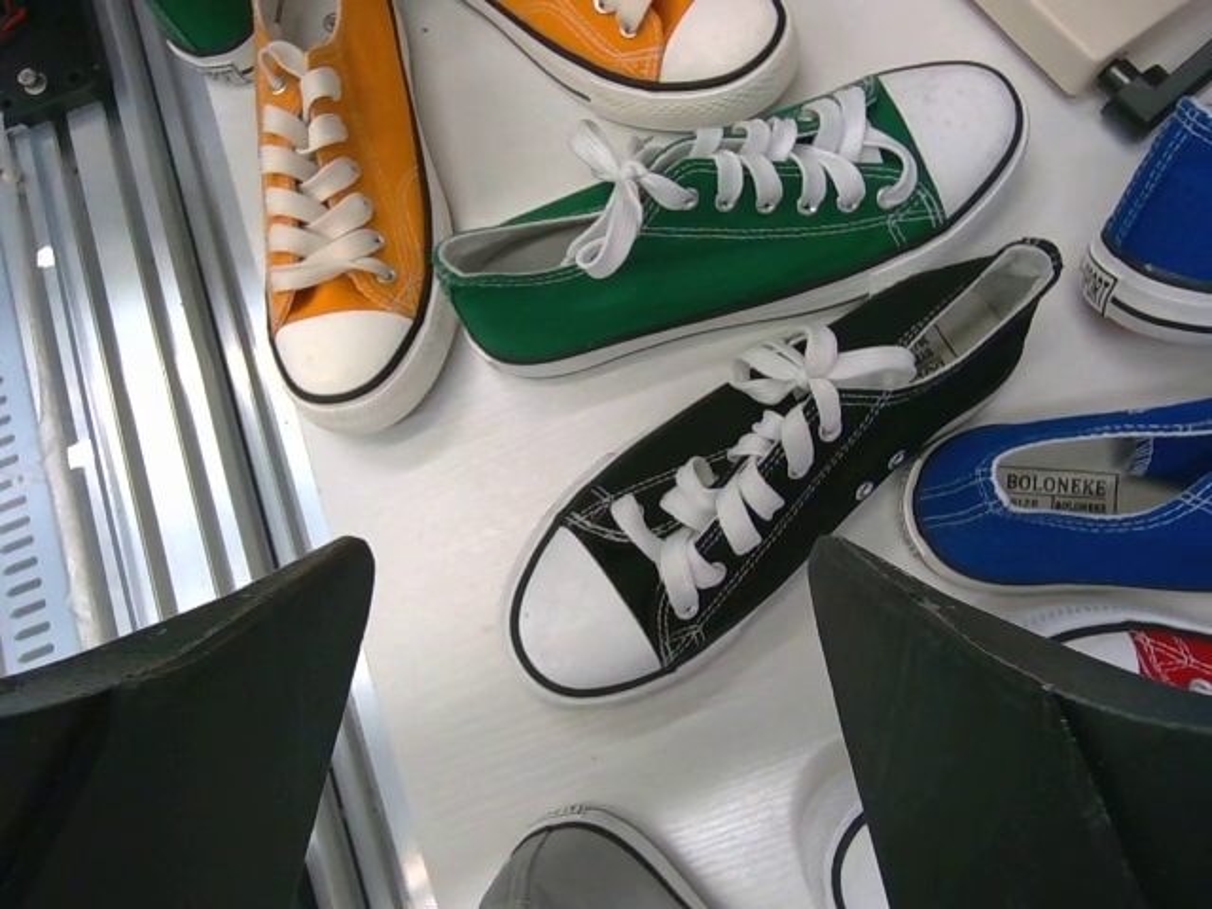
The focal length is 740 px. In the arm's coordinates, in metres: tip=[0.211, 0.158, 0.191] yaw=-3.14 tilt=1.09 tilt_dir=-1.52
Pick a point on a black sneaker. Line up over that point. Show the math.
Black sneaker: at (667, 550)
Spot straight below the gripper: (622, 591)
Gap right in the image ≈ 0.017 m
Gap up in the image ≈ 0.015 m
Image right, in the arm's axes = (cos(yaw), sin(yaw)) = (cos(-3.14), sin(-3.14)) = (-1.000, -0.002)
Image up, in the arm's axes = (-sin(yaw), cos(yaw)) = (0.002, -1.000)
Move = gap right × image right + gap up × image up = 0.017 × (-1.000, -0.002) + 0.015 × (0.002, -1.000) = (-0.017, -0.015) m
Goal = tip + move = (0.211, 0.158) + (-0.017, -0.015) = (0.194, 0.143) m
Length of the move = √((-0.017)² + (-0.015)²) = 0.023 m
Lined up before moving (within 0.02 m)? 0.023 ≥ 0.02, so no
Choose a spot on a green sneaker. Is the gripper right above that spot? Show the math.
Green sneaker: at (792, 213)
Spot straight below the gripper: (622, 591)
Gap right in the image ≈ 0.069 m
Gap up in the image ≈ 0.152 m
Image right, in the arm's axes = (cos(yaw), sin(yaw)) = (cos(-3.14), sin(-3.14)) = (-1.000, -0.002)
Image up, in the arm's axes = (-sin(yaw), cos(yaw)) = (0.002, -1.000)
Move = gap right × image right + gap up × image up = 0.069 × (-1.000, -0.002) + 0.152 × (0.002, -1.000) = (-0.069, -0.152) m
Goal = tip + move = (0.211, 0.158) + (-0.069, -0.152) = (0.142, 0.006) m
Length of the move = √((-0.069)² + (-0.152)²) = 0.167 m
Lined up (within 0.02 m)? 0.167 ≥ 0.02, so no
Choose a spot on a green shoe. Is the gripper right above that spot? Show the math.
Green shoe: at (209, 33)
Spot straight below the gripper: (622, 591)
Gap right in the image ≈ -0.214 m
Gap up in the image ≈ 0.281 m
Image right, in the arm's axes = (cos(yaw), sin(yaw)) = (cos(-3.14), sin(-3.14)) = (-1.000, -0.002)
Image up, in the arm's axes = (-sin(yaw), cos(yaw)) = (0.002, -1.000)
Move = gap right × image right + gap up × image up = -0.214 × (-1.000, -0.002) + 0.281 × (0.002, -1.000) = (0.215, -0.281) m
Goal = tip + move = (0.211, 0.158) + (0.215, -0.281) = (0.426, -0.123) m
Length of the move = √(0.215² + (-0.281)²) = 0.354 m
Lined up (within 0.02 m)? 0.354 ≥ 0.02, so no
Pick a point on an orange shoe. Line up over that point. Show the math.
Orange shoe: at (364, 322)
Spot straight below the gripper: (622, 591)
Gap right in the image ≈ -0.112 m
Gap up in the image ≈ 0.114 m
Image right, in the arm's axes = (cos(yaw), sin(yaw)) = (cos(-3.14), sin(-3.14)) = (-1.000, -0.002)
Image up, in the arm's axes = (-sin(yaw), cos(yaw)) = (0.002, -1.000)
Move = gap right × image right + gap up × image up = -0.112 × (-1.000, -0.002) + 0.114 × (0.002, -1.000) = (0.112, -0.114) m
Goal = tip + move = (0.211, 0.158) + (0.112, -0.114) = (0.323, 0.044) m
Length of the move = √(0.112² + (-0.114)²) = 0.160 m
Lined up before moving (within 0.02 m)? 0.160 ≥ 0.02, so no
